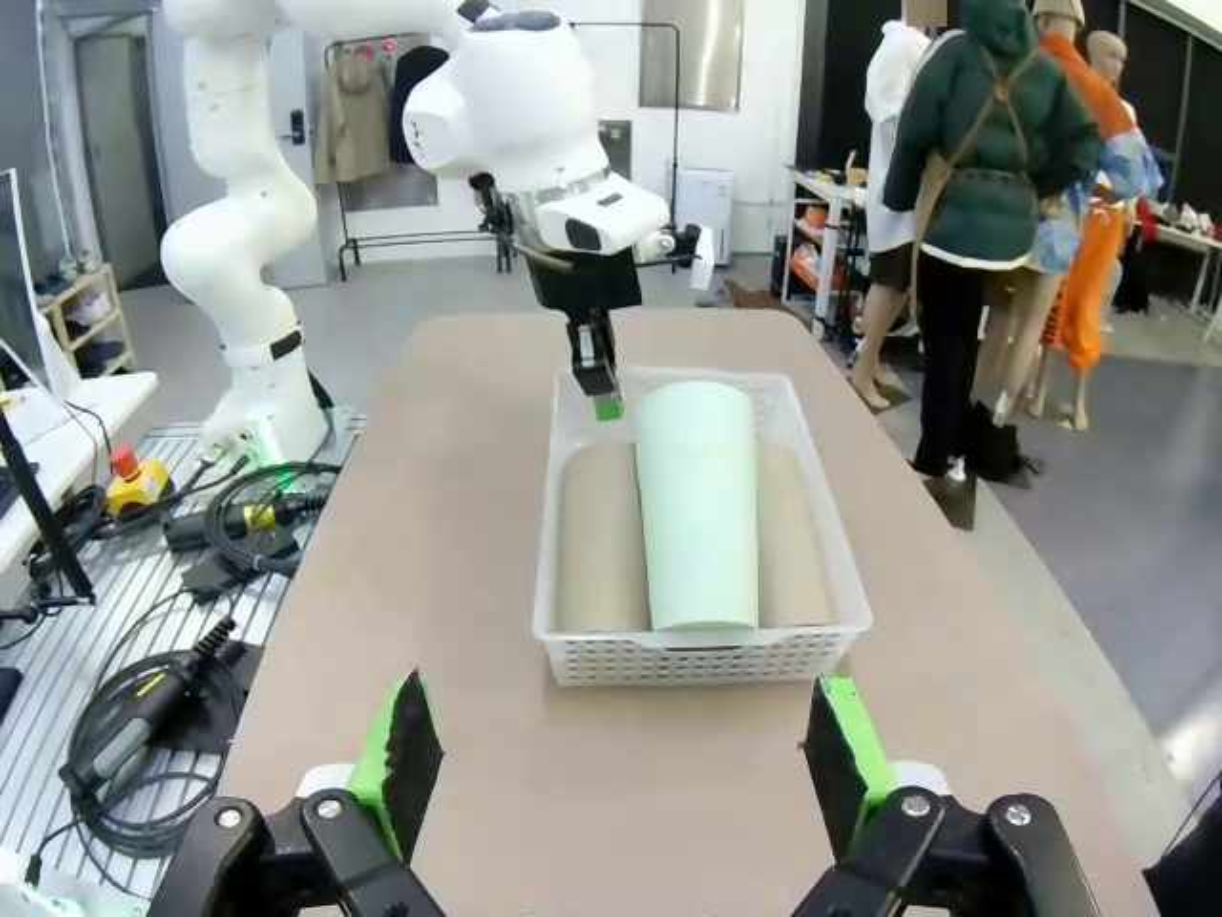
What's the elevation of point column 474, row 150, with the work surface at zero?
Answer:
Approximately 316 millimetres.
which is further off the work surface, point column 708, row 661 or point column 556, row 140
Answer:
Point column 556, row 140.
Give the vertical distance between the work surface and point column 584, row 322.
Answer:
Approximately 182 millimetres.
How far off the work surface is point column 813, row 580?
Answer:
Approximately 68 millimetres.
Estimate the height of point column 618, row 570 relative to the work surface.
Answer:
Approximately 74 millimetres.
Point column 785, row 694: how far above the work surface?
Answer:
Approximately 0 millimetres.
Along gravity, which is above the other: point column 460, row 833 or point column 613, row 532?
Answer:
Point column 613, row 532.
